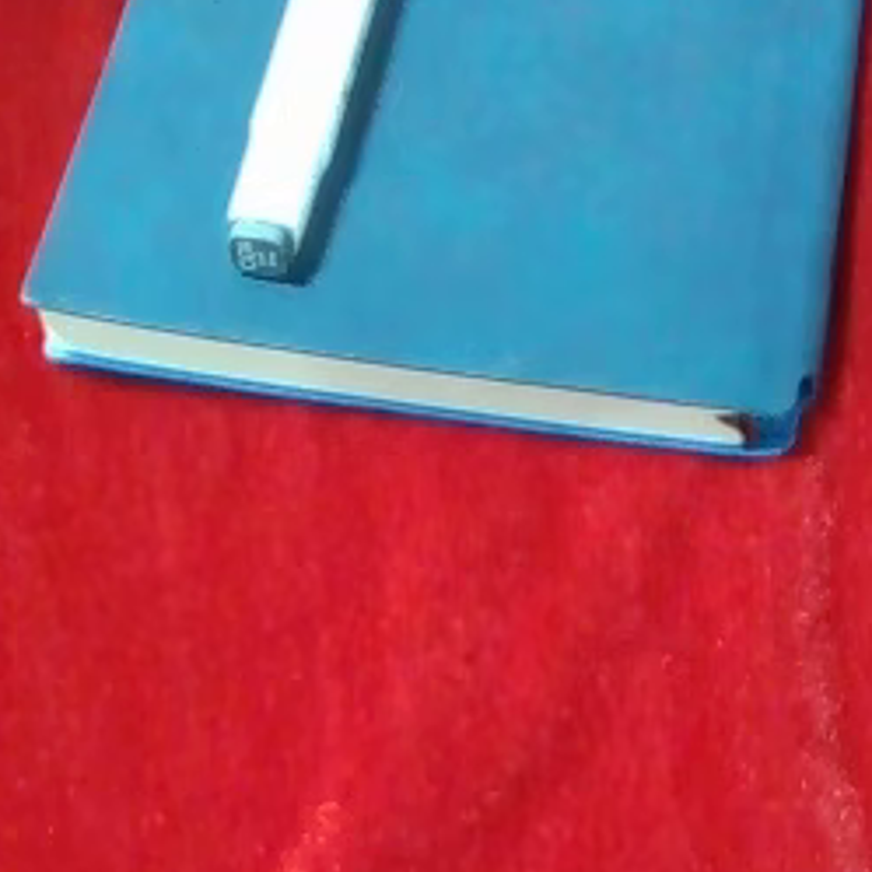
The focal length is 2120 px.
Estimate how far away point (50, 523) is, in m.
0.416
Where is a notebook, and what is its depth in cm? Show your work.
Location: (579, 229)
Endpoints: (113, 40), (847, 123)
Span in pixels = √((847 − 113)² + (123 − 40)²) = 739 px
True span ≈ 15.7 cm
Depth = focal length × true span / span in pixels = 2120 × 15.7 / 739 = 45.0 cm
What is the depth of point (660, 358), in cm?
41.7
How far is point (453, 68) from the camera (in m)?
0.454
